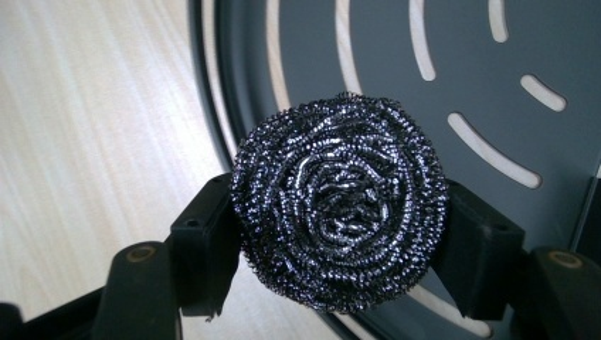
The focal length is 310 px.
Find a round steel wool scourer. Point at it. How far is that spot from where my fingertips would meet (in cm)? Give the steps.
Where the fingertips would meet: pixel (324, 187), depth ≈ 11.2 cm
Round steel wool scourer: pixel (340, 197), depth ≈ 6.4 cm
Forward = object depth - fingertip depth = 6.4 - 11.2 = -4.8 cm
Right of the fingertips ≈ 0.0 cm
Down from the fingertips ≈ -0.1 cm
Total distance = √(forward² + right² + down²) = √((-4.8)² + 0.0² + (-0.1)²) = 4.8 cm
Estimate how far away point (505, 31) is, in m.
0.16
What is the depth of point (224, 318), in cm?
17.9
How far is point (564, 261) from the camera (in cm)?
6.1
